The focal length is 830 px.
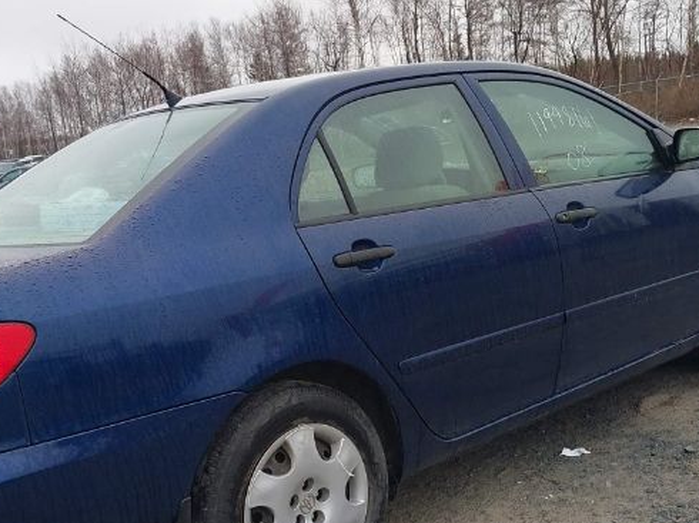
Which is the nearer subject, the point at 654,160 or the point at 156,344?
the point at 156,344

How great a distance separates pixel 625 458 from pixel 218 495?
1895mm

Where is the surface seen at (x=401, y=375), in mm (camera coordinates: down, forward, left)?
(360, 2615, -163)

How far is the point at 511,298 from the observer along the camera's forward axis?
2.92 metres

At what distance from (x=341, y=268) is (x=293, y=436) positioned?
0.52 metres

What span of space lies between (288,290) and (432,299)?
559mm

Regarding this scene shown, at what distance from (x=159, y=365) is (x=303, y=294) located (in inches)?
19.4

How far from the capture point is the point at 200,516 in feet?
7.13

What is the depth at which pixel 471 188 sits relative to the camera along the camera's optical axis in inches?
118

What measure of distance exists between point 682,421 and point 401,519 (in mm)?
1452

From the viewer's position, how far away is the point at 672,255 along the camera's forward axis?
3611 millimetres

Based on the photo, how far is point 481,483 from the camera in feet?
10.8

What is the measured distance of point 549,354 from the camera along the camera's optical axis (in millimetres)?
3085

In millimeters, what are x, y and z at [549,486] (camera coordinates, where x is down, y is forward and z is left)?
(866, 3196, -767)

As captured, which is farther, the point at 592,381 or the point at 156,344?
the point at 592,381

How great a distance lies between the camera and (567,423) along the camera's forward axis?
3.80 meters

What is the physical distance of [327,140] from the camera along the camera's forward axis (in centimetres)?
271

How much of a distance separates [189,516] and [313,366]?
1.82 ft

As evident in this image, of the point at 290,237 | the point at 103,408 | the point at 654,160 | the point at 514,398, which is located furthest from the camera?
the point at 654,160

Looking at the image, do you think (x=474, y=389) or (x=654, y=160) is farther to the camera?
(x=654, y=160)

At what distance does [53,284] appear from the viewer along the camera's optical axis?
2.02 metres

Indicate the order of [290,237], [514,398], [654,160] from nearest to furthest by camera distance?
1. [290,237]
2. [514,398]
3. [654,160]

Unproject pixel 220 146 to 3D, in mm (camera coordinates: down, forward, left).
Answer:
(-350, 2510, 393)
